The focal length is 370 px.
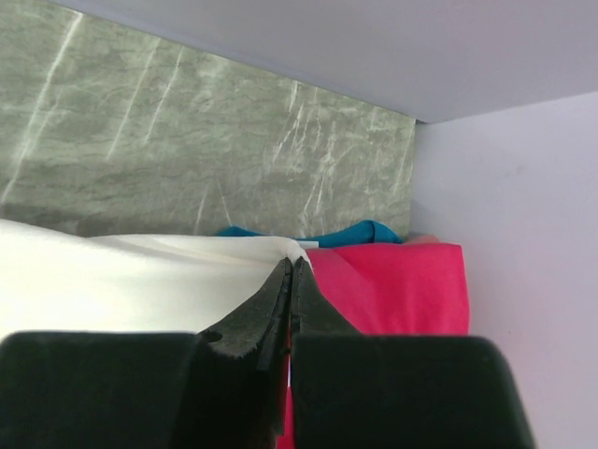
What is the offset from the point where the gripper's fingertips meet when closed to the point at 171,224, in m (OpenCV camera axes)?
(-0.091, -0.017, 0.113)

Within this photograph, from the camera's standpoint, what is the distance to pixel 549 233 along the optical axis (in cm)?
33.3

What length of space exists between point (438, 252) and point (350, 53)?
0.620 ft

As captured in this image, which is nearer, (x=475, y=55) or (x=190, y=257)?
(x=190, y=257)

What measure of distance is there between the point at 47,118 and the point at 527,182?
1.283 ft

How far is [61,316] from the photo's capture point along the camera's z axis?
210 mm

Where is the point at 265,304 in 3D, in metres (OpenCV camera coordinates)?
(-0.011, 0.022, 0.097)

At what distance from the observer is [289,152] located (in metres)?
0.318

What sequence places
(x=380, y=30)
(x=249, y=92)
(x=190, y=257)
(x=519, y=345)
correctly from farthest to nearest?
1. (x=519, y=345)
2. (x=249, y=92)
3. (x=380, y=30)
4. (x=190, y=257)

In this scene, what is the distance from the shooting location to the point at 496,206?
374mm

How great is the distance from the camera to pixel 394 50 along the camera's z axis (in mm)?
260

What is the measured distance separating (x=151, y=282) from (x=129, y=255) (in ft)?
0.064

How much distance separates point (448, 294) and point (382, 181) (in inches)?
5.13

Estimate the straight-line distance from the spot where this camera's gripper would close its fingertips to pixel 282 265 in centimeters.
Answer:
1.3

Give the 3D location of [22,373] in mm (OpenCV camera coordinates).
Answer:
(-25, 13, 32)

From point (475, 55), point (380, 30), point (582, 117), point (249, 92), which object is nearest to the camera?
point (380, 30)

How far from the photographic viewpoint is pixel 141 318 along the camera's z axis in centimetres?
21.5

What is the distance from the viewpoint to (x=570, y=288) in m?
0.318

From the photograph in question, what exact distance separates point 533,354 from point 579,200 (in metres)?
0.147

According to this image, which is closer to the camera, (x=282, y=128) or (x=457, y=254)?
(x=282, y=128)

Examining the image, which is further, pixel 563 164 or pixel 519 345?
pixel 519 345

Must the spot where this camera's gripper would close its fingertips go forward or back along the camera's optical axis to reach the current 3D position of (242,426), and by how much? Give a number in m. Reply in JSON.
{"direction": "back", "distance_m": 0.093}

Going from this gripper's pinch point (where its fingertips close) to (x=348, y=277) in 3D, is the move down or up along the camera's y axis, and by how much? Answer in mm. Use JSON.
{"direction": "down", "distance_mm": 24}

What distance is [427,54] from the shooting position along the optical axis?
264 millimetres

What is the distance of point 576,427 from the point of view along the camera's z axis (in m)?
0.312

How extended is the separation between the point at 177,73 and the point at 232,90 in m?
0.042

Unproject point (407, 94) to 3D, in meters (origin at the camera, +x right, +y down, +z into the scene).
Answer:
(0.096, -0.121, 0.346)
